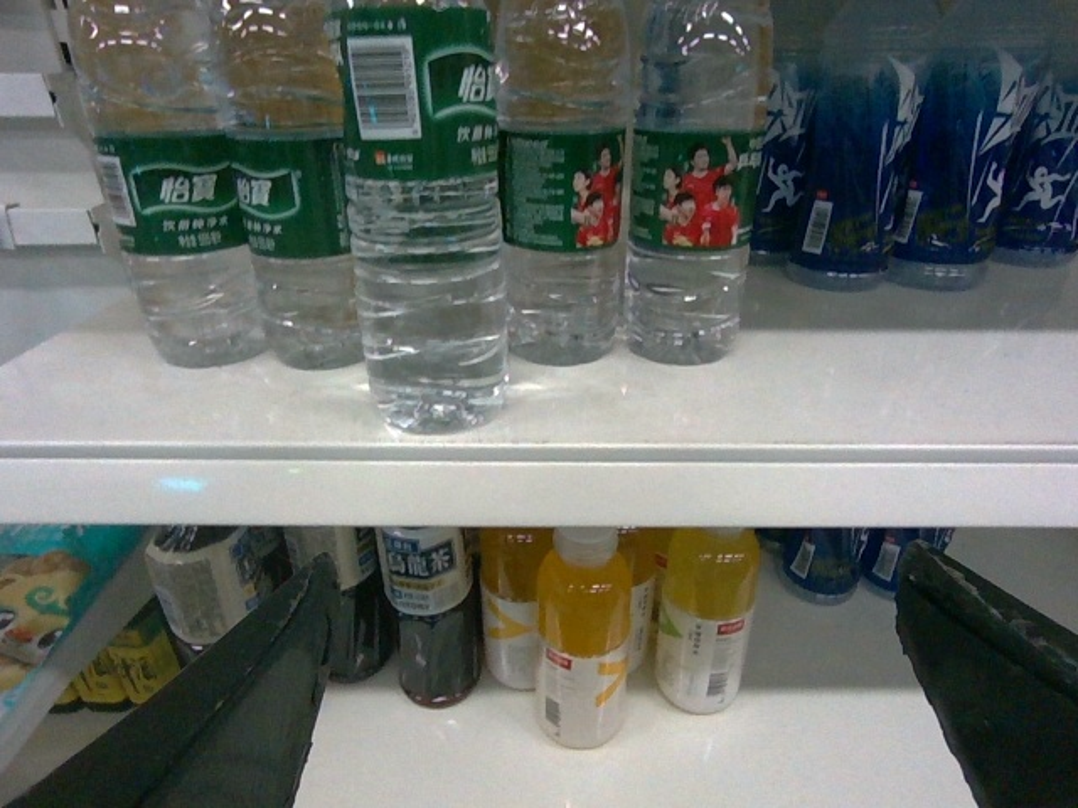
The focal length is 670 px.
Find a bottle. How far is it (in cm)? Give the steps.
Location: (144, 63)
Endpoints: (103, 190), (229, 168)
Span in the image = sqrt((229 - 103)^2 + (190 - 168)^2) = 128 px
True span ≈ 5.8 cm
Distance = focal length * true span / span in the image = 670 * 5.8 / 128 = 30.4 cm
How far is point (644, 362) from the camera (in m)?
0.365
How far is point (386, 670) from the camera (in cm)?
54.6
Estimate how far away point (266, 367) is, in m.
0.360
